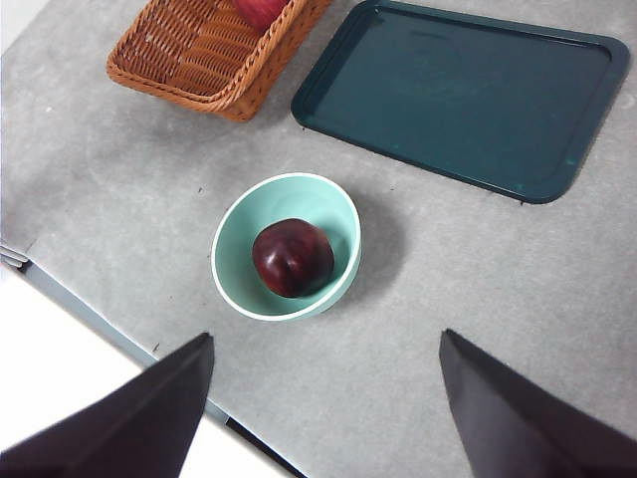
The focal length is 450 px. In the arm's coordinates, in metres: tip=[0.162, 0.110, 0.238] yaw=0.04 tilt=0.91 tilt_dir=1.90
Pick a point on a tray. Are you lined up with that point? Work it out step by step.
Tray: pixel (468, 90)
Spot straight below the gripper: (436, 424)
Offset right in the image ≈ 0.059 m
Offset up in the image ≈ 0.272 m
Image right, in the arm's axes = (cos(yaw), sin(yaw)) = (cos(0.04), sin(0.04)) = (0.999, 0.040)
Image up, in the arm's axes = (-sin(yaw), cos(yaw)) = (-0.040, 0.999)
Move = offset right × image right + offset up × image up = 0.059 × (0.999, 0.040) + 0.272 × (-0.040, 0.999) = (0.048, 0.274) m
New position = tip + move = (0.162, 0.110) + (0.048, 0.274) = (0.210, 0.384) m
Distance to move = √(0.048² + 0.274²) = 0.278 m
Lined up (within 0.02 m)? 0.278 ≥ 0.02, so no
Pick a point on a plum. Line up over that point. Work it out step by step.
Plum: pixel (291, 257)
Spot straight below the gripper: (436, 424)
Offset right in the image ≈ -0.084 m
Offset up in the image ≈ 0.108 m
Image right, in the arm's axes = (cos(yaw), sin(yaw)) = (cos(0.04), sin(0.04)) = (0.999, 0.040)
Image up, in the arm's axes = (-sin(yaw), cos(yaw)) = (-0.040, 0.999)
Move = offset right × image right + offset up × image up = -0.084 × (0.999, 0.040) + 0.108 × (-0.040, 0.999) = (-0.088, 0.105) m
New position = tip + move = (0.162, 0.110) + (-0.088, 0.105) = (0.074, 0.215) m
Distance to move = √((-0.088)² + 0.105²) = 0.137 m
Lined up to begin with (within 0.02 m)? 0.137 ≥ 0.02, so no
